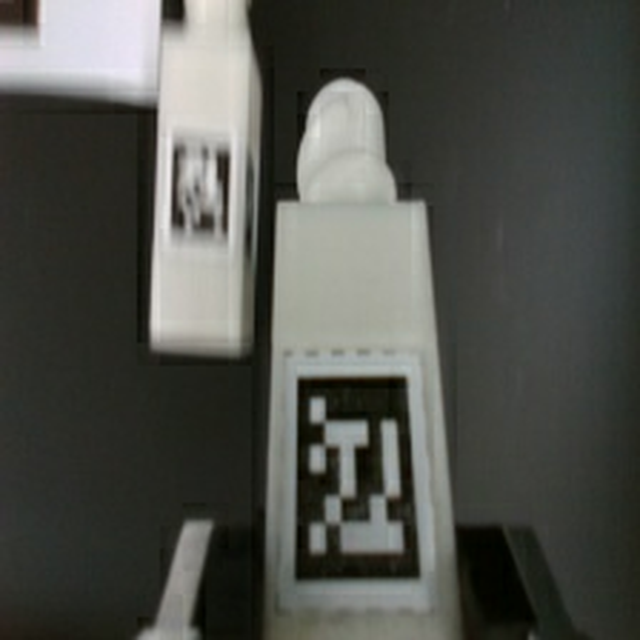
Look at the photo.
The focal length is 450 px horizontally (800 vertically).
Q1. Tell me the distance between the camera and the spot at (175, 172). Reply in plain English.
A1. From where the picture was taken, the spot at (175, 172) is about 5.9 in away.

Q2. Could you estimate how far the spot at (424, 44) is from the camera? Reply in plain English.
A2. The spot at (424, 44) lies at roughly 7.1 in from the camera.

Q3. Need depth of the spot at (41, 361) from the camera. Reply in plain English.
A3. The distance from the camera to the spot at (41, 361) comes out to 7.1 in.

